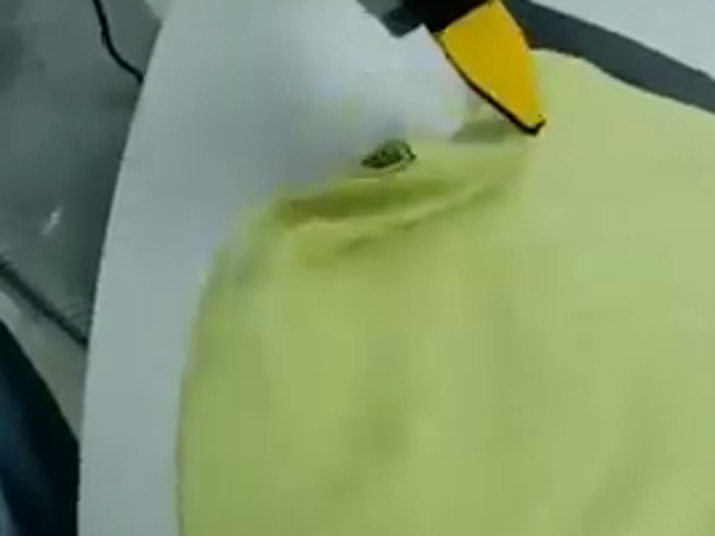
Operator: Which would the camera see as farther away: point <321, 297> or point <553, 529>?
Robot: point <321, 297>
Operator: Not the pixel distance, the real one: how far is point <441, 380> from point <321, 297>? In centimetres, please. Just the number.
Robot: 5.6
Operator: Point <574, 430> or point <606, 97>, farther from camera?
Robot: point <606, 97>
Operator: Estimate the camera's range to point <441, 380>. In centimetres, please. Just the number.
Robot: 17.7
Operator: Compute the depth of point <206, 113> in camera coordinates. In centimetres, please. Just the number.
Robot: 33.4
